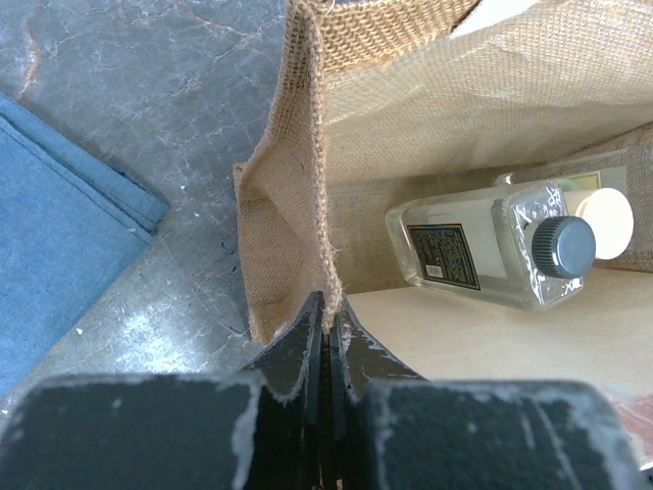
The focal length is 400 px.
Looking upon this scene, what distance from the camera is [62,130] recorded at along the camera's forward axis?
28.9cm

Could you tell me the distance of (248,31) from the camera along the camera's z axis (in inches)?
12.99

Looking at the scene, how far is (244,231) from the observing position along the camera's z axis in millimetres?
302

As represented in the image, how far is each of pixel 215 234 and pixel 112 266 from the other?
0.080 m

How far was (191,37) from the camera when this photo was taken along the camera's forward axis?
12.42 inches

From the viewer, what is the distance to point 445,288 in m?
0.310

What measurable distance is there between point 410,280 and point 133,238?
8.75 inches

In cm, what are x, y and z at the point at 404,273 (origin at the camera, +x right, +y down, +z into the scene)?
(6.3, 2.5, 35.0)

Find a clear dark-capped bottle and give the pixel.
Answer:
[481, 245]

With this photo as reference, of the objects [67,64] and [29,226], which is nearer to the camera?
[29,226]

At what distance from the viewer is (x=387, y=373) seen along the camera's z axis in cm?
7.6

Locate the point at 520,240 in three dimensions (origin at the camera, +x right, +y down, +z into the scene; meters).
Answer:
(0.107, -0.002, 0.226)

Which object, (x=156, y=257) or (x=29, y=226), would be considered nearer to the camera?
(x=29, y=226)

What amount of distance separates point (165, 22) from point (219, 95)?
0.218 feet

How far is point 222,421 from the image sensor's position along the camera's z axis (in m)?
0.031

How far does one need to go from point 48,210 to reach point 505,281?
30.0 cm

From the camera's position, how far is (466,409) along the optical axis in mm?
32

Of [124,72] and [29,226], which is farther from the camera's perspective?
[124,72]

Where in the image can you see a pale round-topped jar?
(610, 221)
